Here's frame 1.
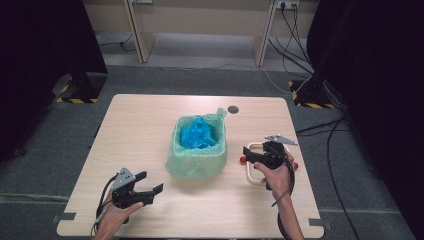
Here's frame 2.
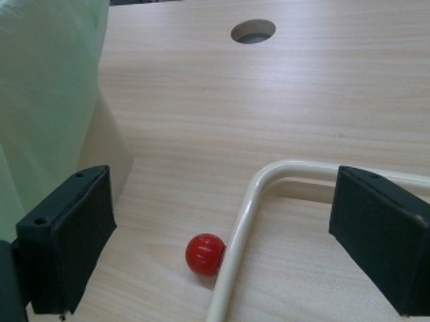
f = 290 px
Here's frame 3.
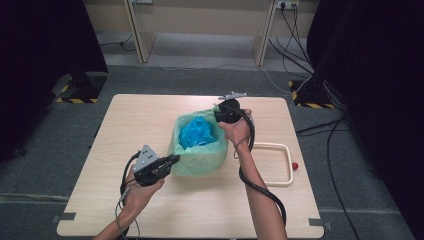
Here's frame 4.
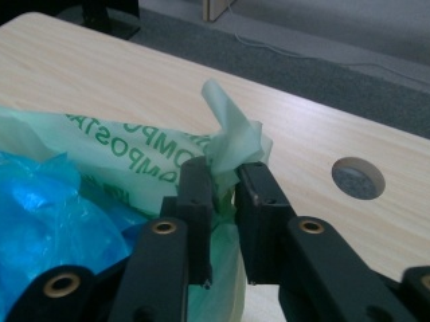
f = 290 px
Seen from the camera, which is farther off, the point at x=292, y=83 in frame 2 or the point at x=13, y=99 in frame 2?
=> the point at x=292, y=83 in frame 2
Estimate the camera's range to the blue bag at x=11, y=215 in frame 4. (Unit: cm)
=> approx. 9.0 cm
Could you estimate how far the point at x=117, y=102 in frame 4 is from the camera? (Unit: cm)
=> approx. 34.3 cm
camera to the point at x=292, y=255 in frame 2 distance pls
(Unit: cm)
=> approx. 18.1 cm
